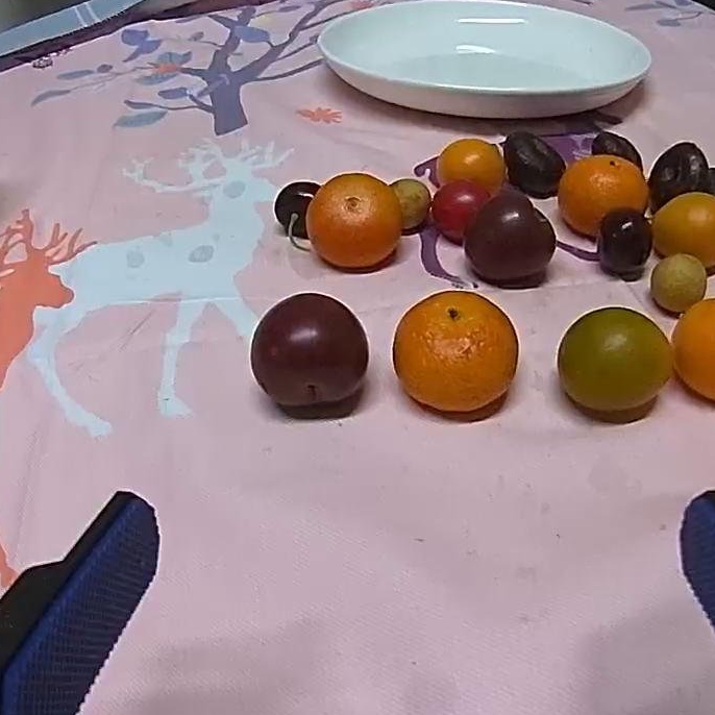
**Question:** Looking at the dark purple round fruit @ (307, 343), how wide is it? A rough figure will do.
**Answer:** 4 centimeters

**Question:** Estimate how far the pink cloth @ (417, 705) lies from the white plate @ (446, 55) in the physical scene. A rough figure will do.
**Answer:** 49 centimeters

